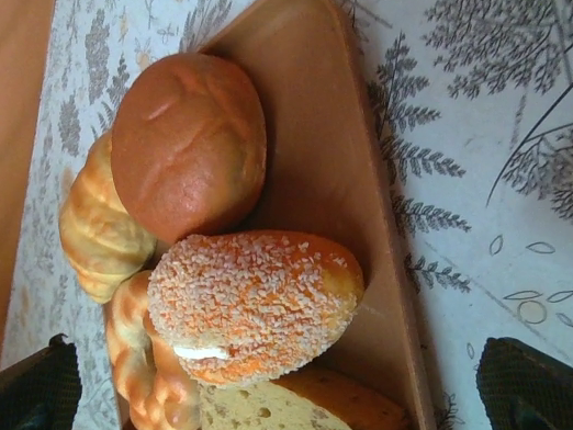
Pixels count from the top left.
Suppose the image is rotated 180 degrees. Which of the sugared oval roll located at (x=248, y=304) or the round brown bun located at (x=188, y=145) would end up nearer the top edge? The sugared oval roll.
Suppose someone pokes the round brown bun located at (x=188, y=145) so it slides right in the picture; does it go away from the centre or toward the centre of the frame? Toward the centre.
Which of the croissant located at (x=94, y=233) or the sugared oval roll located at (x=248, y=304) could the wrist camera touch with a shorter straight move? The sugared oval roll.
From the viewpoint of someone facing the lens, which side is the round brown bun located at (x=188, y=145) on when compared to the croissant located at (x=94, y=233), left or right? Left.
Is the list [the sugared oval roll located at (x=248, y=304), the croissant located at (x=94, y=233)] already sorted by image x from largest to smallest, with x growing rightward? Yes.
With a depth crop keeping only points closer than some threshold, which of the sugared oval roll located at (x=248, y=304) or the croissant located at (x=94, y=233) could be kept while the other is removed? The sugared oval roll.
